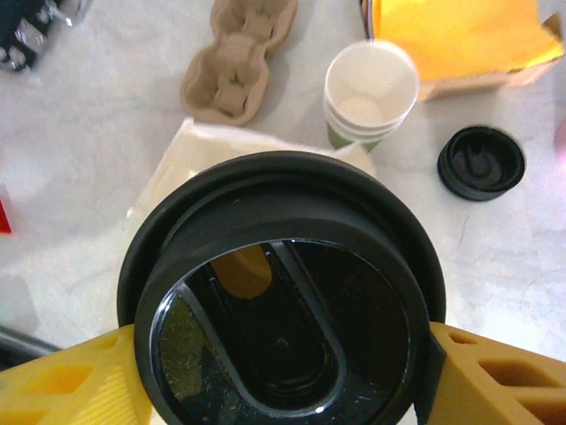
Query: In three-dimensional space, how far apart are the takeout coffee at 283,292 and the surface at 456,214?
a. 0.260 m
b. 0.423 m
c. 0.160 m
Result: b.
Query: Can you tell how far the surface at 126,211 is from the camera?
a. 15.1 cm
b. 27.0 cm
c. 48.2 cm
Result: c.
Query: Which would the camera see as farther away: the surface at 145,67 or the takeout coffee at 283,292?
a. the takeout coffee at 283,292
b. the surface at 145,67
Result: b.
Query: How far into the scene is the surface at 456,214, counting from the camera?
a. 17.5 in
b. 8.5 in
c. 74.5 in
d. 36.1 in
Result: a.
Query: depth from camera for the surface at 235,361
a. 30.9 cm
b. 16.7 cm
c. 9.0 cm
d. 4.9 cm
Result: c.
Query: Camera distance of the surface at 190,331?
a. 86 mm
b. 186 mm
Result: a.
